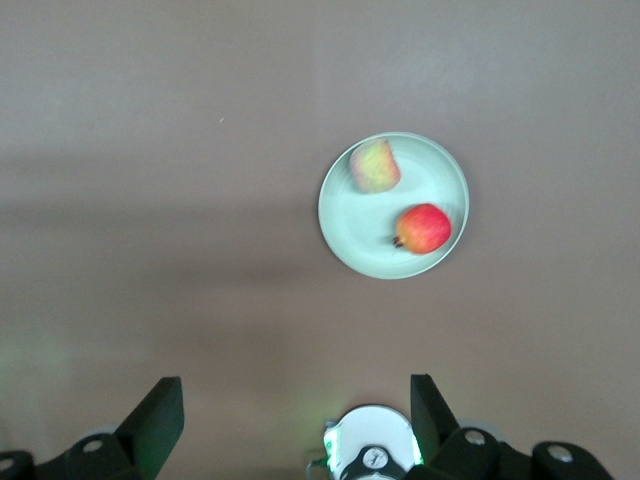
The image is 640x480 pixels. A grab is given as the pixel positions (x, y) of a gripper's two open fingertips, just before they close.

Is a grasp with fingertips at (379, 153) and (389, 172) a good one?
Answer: No

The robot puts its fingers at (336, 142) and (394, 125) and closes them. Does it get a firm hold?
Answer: No

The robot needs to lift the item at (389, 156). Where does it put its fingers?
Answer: [[345, 174], [402, 157]]

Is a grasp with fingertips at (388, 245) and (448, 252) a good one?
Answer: No

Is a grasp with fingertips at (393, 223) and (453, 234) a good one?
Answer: Yes

